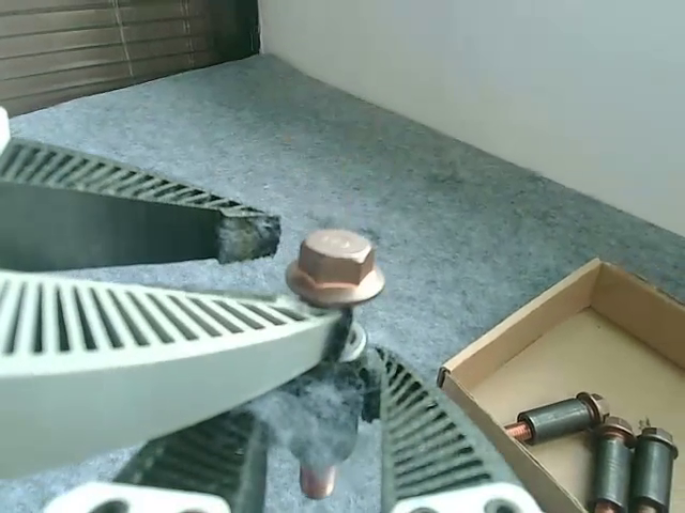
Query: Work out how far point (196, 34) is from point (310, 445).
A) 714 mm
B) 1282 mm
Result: A) 714 mm
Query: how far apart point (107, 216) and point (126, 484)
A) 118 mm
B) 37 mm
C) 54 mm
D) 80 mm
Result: C) 54 mm
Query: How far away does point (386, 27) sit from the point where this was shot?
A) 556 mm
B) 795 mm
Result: A) 556 mm
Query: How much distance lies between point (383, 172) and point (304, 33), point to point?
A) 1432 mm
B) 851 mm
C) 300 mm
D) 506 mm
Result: C) 300 mm
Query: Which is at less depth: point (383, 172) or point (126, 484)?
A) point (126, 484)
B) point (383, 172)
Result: A) point (126, 484)
